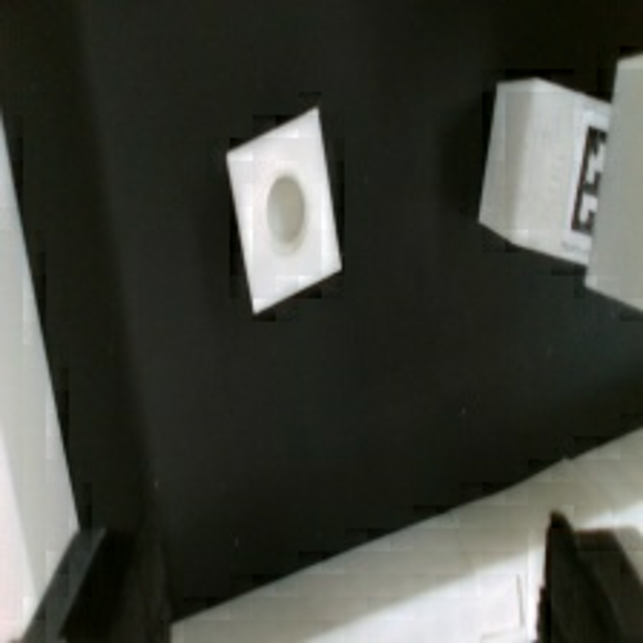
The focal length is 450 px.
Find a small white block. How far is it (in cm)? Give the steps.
Pixel: (279, 182)
Endpoints: (240, 218), (330, 203)
Apparent span = sqrt((330 - 240)^2 + (218 - 203)^2) = 91 px
Actual span ≈ 3.0 cm
Distance = focal length * actual span / apparent span = 450 * 3.0 / 91 = 14.8 cm
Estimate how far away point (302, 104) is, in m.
0.175
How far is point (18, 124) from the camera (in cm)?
17.2
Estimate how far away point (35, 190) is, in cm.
17.5
